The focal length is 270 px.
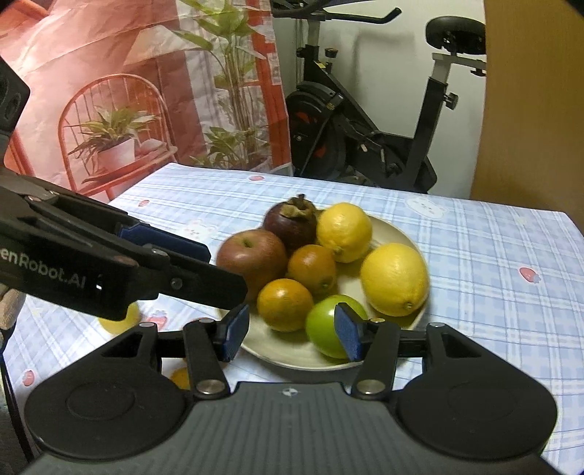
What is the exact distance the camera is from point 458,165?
0.947 m

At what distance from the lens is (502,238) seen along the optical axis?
0.864 feet

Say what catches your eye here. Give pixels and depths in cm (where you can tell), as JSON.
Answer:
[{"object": "yellow fruit", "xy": [123, 324]}, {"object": "green apple", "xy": [323, 328], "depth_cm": 16.9}, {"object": "beige plate", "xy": [386, 226], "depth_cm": 26.9}]

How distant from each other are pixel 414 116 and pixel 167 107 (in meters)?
0.983

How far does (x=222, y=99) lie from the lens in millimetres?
888

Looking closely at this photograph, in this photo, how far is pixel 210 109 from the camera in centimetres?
88.0

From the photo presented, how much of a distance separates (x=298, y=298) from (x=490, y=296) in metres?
0.186

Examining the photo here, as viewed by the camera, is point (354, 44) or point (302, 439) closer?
point (302, 439)

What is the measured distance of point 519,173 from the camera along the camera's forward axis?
333 millimetres

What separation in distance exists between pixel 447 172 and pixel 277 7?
3.230ft

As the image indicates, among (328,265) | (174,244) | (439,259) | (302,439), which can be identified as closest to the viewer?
(302,439)

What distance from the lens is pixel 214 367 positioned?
0.067m

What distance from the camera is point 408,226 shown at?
1.001 feet

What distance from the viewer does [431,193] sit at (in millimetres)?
1093

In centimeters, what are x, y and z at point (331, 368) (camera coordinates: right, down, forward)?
(2.6, 8.0, 16.1)

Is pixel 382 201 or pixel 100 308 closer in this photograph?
pixel 100 308

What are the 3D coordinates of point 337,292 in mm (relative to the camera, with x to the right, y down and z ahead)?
(41, 43, 235)

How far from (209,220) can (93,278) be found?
0.309 metres
